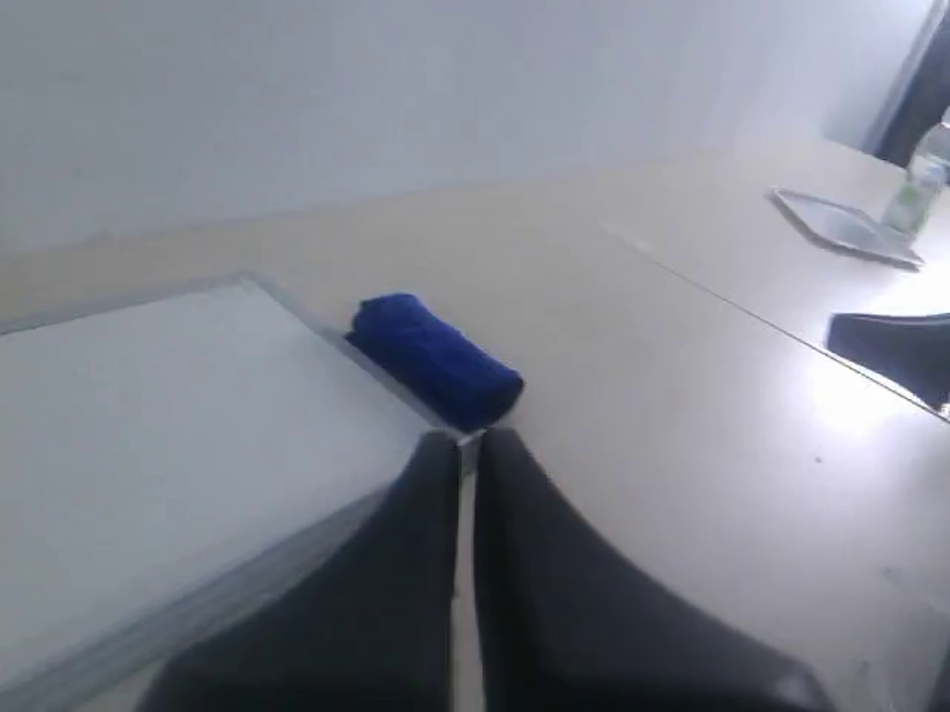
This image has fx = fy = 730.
**how long is the thing, the blue cloth
Measure in meters. Round it.**
0.16 metres.

**How wide is the blue cloth, for grasping purposes? Measure in meters. Round it.**
0.06 metres.

**How far would I have to move to get from the square whiteboard at (183, 430) to the blue cloth at (423, 352) in a straight line? Measure in meters. Round it.**
0.19 metres.

**Which is the more distant of the blue cloth and the square whiteboard?**
The blue cloth.

